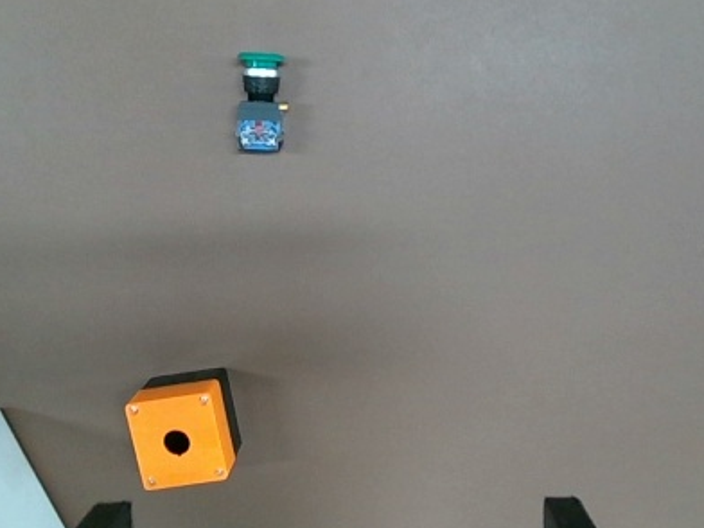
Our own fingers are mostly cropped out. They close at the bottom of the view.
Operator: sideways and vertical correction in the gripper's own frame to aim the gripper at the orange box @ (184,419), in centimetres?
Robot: 15 left, 12 down
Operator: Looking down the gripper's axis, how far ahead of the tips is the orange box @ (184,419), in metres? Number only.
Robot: 0.40
